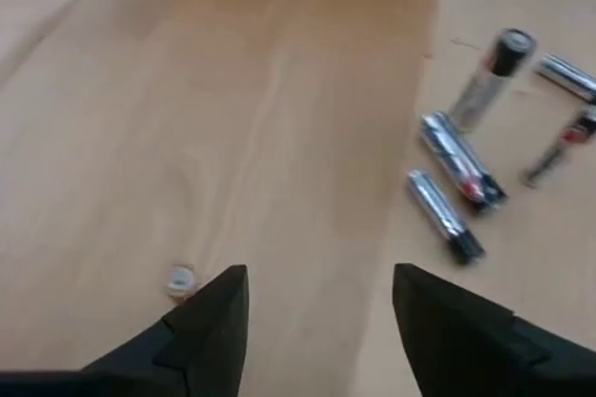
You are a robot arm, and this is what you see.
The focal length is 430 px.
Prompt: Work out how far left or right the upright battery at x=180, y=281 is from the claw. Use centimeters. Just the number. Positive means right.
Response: -4.7

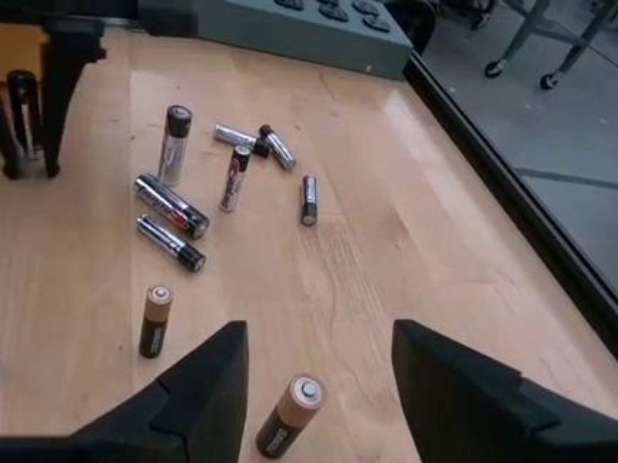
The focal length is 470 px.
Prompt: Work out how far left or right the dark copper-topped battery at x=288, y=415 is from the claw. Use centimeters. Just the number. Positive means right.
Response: -0.6

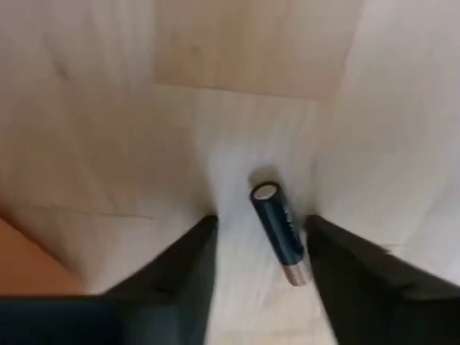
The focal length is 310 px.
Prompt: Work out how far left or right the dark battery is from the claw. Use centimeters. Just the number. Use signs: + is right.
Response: +0.3

